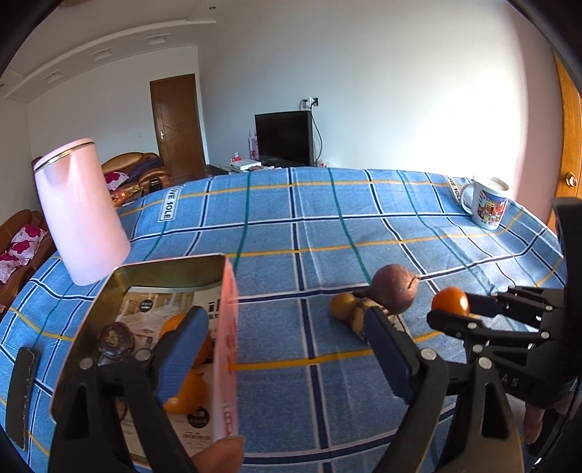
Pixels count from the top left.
What's the camera depth reading for the held orange located at (450, 301)? Give it in millimetres. No need to be exact.
Approximately 138 millimeters.

Give me the range from the camera to the pink tin box located at (226, 328). Give it in millimetres. No need to be exact.
Approximately 154 millimeters.

So how far away from us is the dark round fruit located at (116, 338) in this picture? Give it in millimetres. No need to be exact.
Approximately 150 millimeters.

Let me know how far beyond the point at (165, 368) the point at (453, 324) sits along the viewing direction. Give it in millimetres. No need to be exact.
Approximately 59 millimeters.

how far the point at (312, 207) from the held orange located at (450, 301)
Give it in millimetres. No need to be exact.
Approximately 271 millimeters.

What depth would a depth sensor at the camera report for the point at (452, 132)? Give it in millimetres. No need to be exact.
Approximately 792 millimeters.

